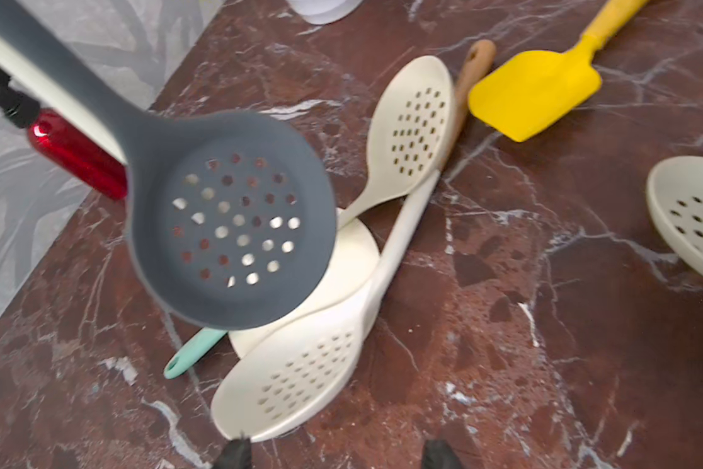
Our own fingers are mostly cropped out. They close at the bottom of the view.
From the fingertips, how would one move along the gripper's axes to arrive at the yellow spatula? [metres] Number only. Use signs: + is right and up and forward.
(0.159, 0.026, 0.273)
